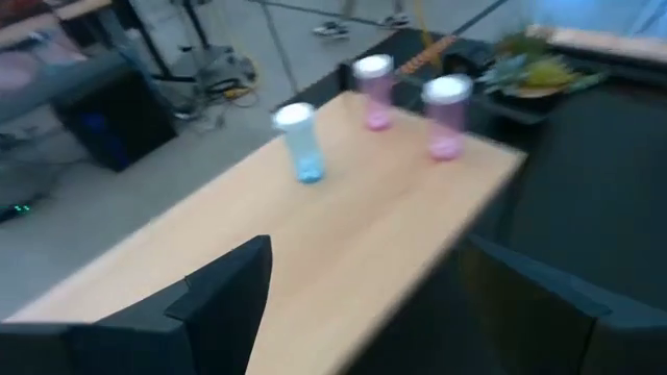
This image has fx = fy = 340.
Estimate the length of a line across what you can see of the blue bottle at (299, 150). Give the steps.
Actual size ~ 6.4 cm
Edges: (291, 105), (306, 182)
Apparent size = sqrt((306 - 291)**2 + (182 - 105)**2) = 78 px
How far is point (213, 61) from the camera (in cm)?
281.1
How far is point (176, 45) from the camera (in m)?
3.241
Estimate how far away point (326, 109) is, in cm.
35.4
